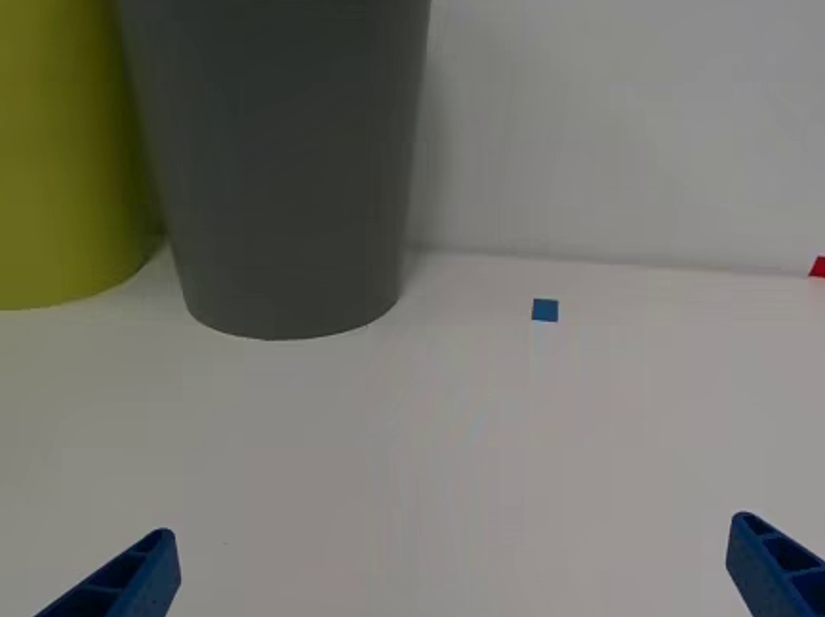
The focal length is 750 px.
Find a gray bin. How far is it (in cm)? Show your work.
Pixel: (281, 138)
Edges: (148, 145), (409, 154)
Size in the image = sqrt((409 - 148)**2 + (154 - 145)**2) = 261 px
Actual size ~ 16.0 cm
Depth = focal length * actual size / size in the image = 750 * 16.0 / 261 = 46.0 cm
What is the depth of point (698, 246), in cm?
63.7
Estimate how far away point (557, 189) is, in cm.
62.1
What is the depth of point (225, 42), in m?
0.39
